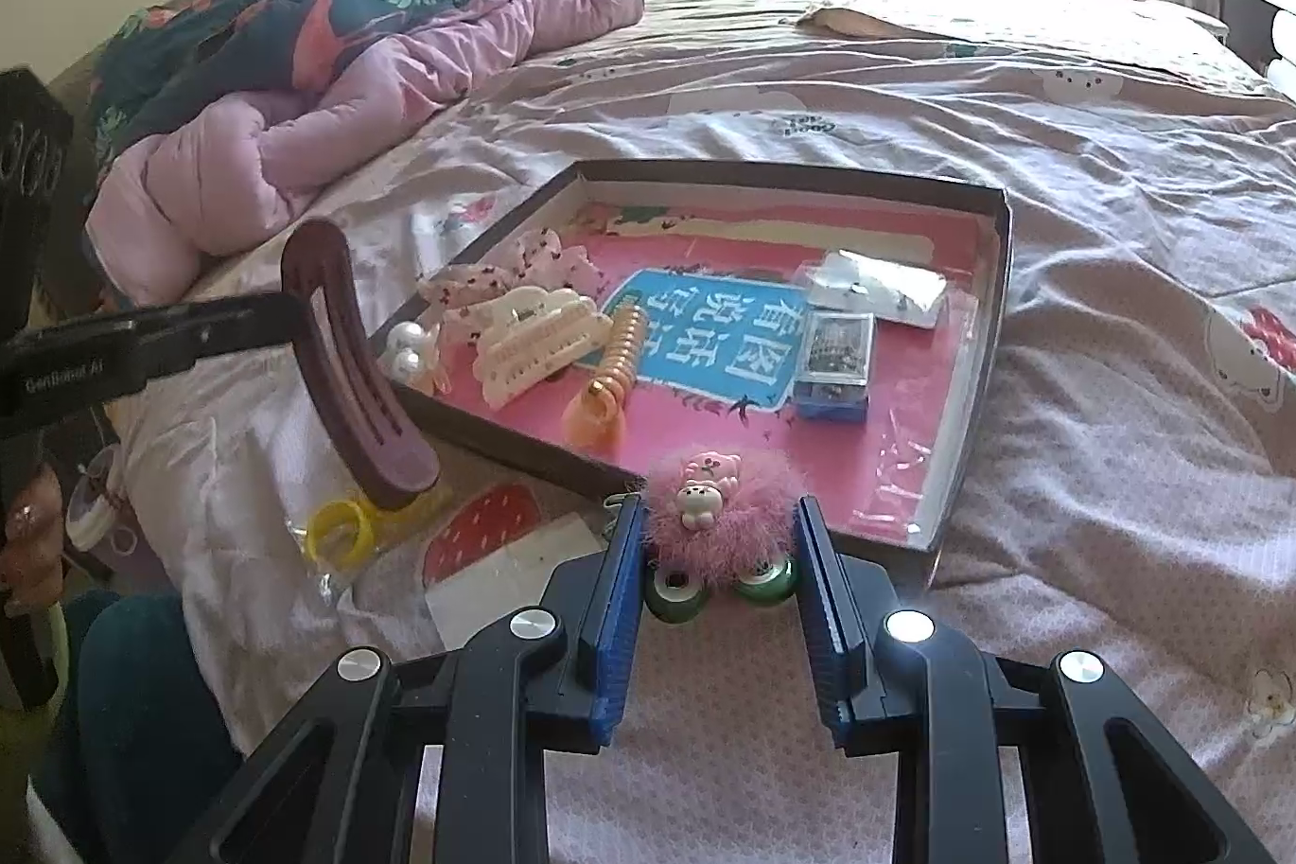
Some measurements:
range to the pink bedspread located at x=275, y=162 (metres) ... 0.616
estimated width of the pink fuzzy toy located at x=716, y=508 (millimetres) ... 28
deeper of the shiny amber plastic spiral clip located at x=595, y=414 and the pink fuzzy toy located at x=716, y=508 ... shiny amber plastic spiral clip
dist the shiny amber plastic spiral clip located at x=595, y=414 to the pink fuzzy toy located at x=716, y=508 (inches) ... 5.8
